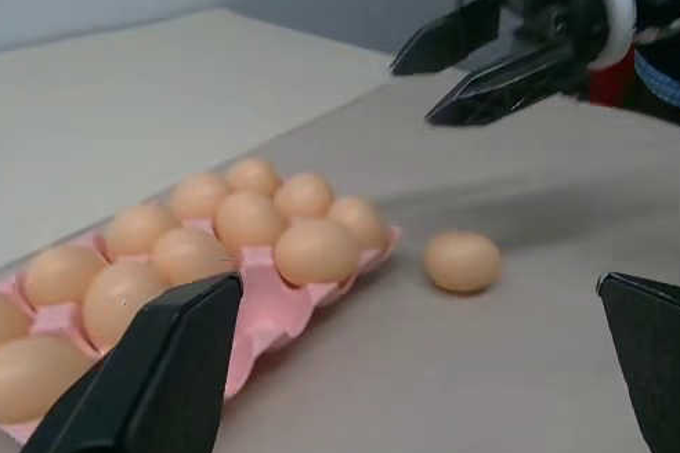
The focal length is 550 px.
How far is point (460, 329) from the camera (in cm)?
31.0
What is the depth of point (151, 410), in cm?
6.3
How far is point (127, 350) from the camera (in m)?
0.069
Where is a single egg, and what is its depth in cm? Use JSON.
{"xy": [460, 261], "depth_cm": 32.5}
